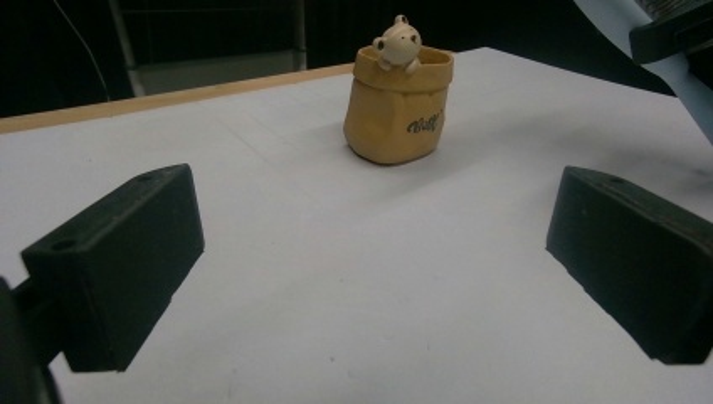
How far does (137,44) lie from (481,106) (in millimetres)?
1487

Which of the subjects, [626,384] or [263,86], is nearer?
[626,384]

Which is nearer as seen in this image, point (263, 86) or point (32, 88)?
point (263, 86)

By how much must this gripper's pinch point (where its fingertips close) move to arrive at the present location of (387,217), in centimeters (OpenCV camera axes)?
(1.5, 1.4, 13.0)

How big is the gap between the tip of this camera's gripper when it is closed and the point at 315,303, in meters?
0.092

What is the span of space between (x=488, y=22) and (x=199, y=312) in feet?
5.091

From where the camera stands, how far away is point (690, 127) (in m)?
0.404

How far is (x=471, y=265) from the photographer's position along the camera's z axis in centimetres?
20.6

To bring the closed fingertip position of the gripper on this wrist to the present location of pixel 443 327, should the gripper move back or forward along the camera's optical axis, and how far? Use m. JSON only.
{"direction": "forward", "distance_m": 0.063}

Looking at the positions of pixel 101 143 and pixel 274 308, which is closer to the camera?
pixel 274 308

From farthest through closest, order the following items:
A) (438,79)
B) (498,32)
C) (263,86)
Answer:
1. (498,32)
2. (263,86)
3. (438,79)

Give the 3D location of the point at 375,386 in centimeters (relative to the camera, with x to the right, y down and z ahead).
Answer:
(0.7, 7.4, 14.6)

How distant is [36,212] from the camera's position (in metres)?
0.220

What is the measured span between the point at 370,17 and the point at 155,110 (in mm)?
2246

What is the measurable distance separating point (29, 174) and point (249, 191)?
0.155m

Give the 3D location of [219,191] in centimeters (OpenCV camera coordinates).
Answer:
(-9.5, -0.8, 25.1)

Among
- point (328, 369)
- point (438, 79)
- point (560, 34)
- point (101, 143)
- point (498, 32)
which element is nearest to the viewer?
point (328, 369)

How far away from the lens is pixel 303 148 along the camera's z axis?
0.311 meters

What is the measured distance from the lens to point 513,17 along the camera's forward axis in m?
1.311

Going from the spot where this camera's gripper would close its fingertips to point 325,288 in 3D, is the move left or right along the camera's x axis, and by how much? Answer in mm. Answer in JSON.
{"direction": "left", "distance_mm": 21}

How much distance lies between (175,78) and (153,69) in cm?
8.9

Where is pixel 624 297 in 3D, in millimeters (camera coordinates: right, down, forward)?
(52, 18, 70)

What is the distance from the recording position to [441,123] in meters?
0.300

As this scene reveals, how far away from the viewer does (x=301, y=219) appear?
23.1 centimetres

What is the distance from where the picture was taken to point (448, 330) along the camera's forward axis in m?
0.170

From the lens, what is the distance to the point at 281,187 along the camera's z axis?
25.9 centimetres

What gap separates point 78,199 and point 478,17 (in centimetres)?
155.0
